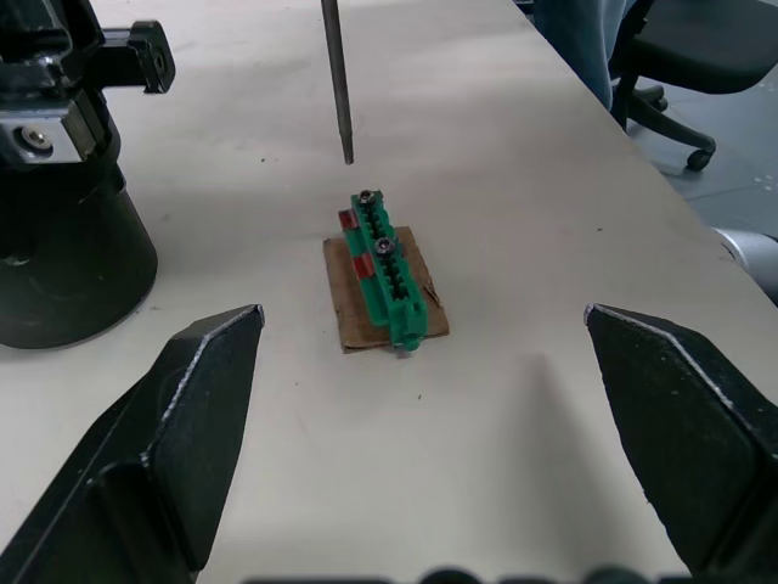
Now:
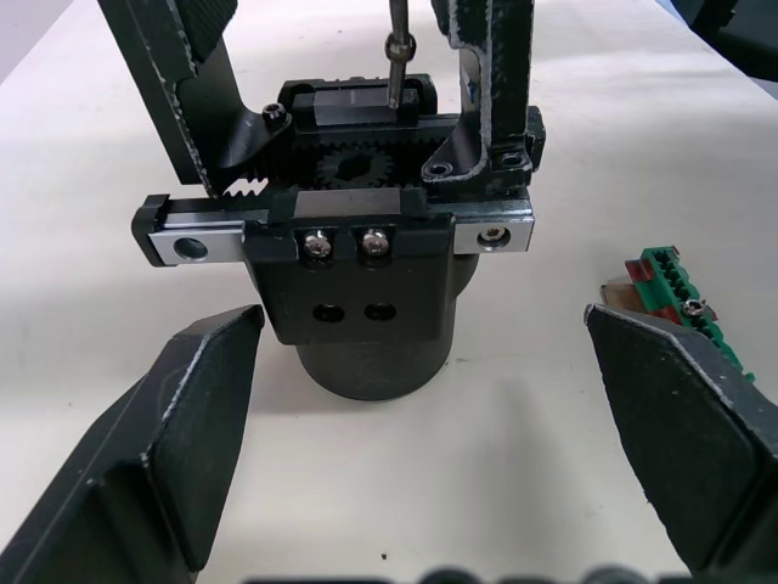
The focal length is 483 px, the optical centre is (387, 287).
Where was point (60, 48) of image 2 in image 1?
out of view
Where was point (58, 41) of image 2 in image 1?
out of view
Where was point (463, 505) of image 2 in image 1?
hidden
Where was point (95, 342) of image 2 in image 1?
out of view
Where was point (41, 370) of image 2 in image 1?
out of view
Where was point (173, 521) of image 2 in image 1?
on the gripper
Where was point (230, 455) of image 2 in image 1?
on the gripper
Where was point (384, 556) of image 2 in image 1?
out of view
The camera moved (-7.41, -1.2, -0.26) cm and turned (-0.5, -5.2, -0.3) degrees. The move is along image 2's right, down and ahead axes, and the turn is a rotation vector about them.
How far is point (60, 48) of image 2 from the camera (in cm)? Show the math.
Same point in image 1: out of view, so can't triangulate
Depth by eye: about 29.1 cm
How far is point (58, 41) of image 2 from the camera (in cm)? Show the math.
Same point in image 1: out of view, so can't triangulate
Depth by eye: about 29.7 cm
